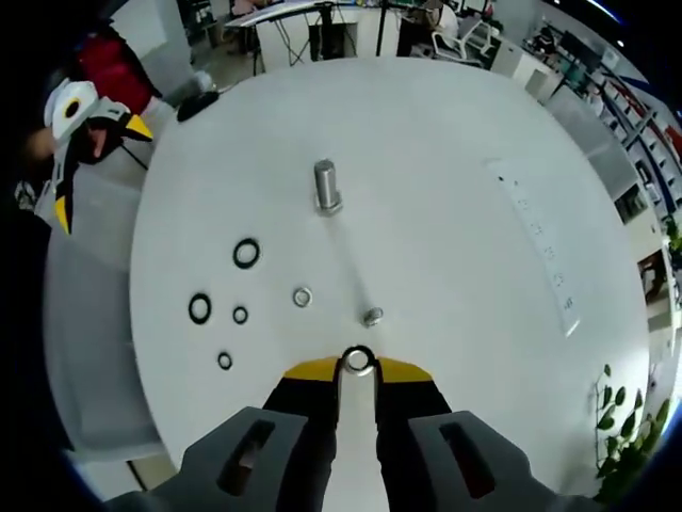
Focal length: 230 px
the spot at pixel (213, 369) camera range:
183 mm.
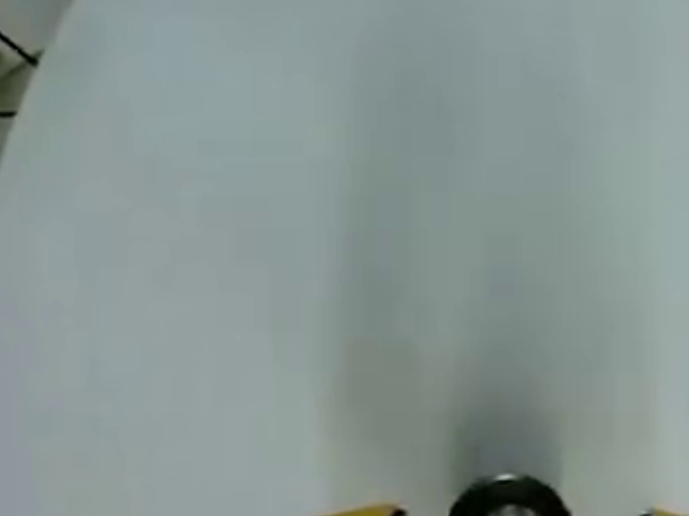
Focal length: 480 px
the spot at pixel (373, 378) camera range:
145 mm.
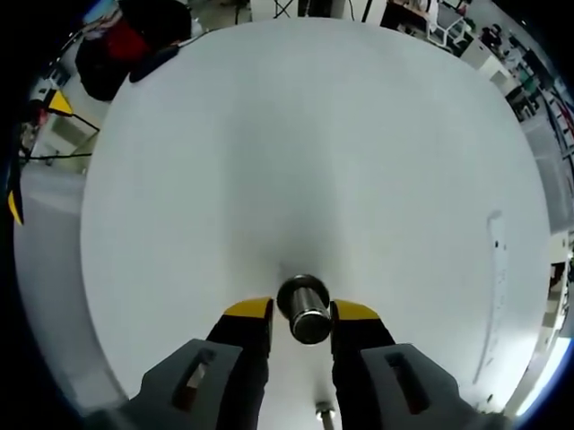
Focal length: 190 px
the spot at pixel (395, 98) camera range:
173 mm.
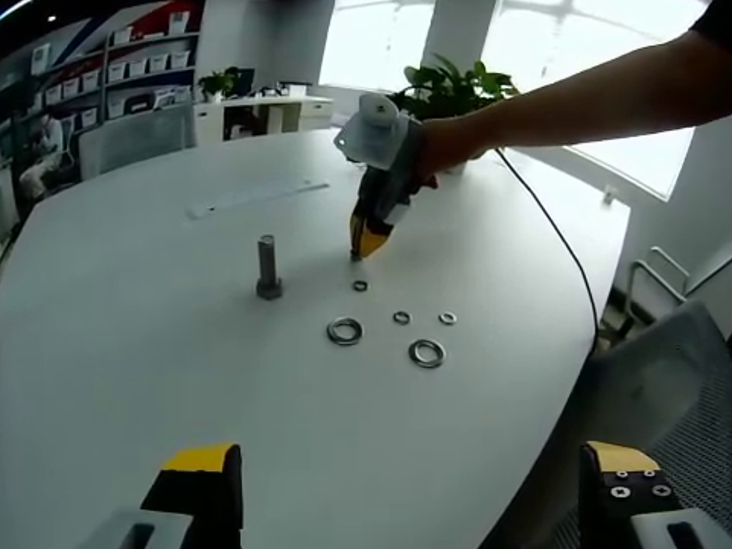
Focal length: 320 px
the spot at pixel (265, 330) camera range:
298 mm.
